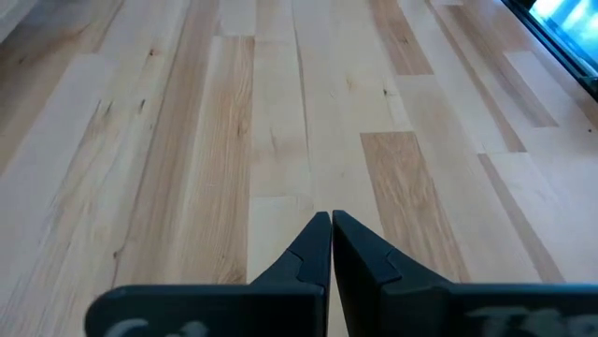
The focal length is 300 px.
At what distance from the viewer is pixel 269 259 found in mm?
177

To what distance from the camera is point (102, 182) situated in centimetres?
20.7

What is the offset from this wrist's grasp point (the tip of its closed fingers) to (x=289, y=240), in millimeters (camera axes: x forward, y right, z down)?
(76, -18, 23)

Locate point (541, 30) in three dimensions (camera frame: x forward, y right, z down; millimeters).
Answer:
(351, 280, -165)

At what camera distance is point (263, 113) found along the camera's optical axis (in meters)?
0.252

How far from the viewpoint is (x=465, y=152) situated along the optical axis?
0.235 m

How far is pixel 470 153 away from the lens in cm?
23.4

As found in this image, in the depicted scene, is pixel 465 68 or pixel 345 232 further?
pixel 465 68

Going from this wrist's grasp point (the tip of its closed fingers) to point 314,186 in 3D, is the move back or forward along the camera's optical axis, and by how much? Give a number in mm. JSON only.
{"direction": "forward", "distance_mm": 101}

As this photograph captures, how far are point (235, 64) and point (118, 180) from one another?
0.493ft

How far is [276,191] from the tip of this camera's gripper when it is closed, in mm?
101

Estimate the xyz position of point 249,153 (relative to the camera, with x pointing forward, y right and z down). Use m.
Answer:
(0.227, -0.040, -0.014)

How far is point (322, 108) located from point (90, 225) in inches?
7.41

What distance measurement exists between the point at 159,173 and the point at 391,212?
162mm

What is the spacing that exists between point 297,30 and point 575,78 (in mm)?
286

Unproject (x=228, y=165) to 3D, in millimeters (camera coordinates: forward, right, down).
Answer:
(219, -53, -5)

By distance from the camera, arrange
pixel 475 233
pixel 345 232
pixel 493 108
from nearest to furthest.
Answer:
1. pixel 345 232
2. pixel 475 233
3. pixel 493 108

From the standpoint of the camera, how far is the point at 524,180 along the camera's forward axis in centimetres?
21.8

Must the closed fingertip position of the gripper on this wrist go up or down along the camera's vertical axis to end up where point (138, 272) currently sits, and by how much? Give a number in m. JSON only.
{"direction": "down", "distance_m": 0.038}

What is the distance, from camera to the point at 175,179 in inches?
8.28

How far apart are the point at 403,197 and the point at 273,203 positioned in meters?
0.088

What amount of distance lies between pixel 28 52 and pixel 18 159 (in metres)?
0.138

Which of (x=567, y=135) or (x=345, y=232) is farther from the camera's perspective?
(x=567, y=135)

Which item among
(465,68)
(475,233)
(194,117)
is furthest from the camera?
(465,68)

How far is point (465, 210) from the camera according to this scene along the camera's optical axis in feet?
0.660

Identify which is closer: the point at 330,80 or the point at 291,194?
the point at 291,194

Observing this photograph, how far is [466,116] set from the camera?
0.260 metres
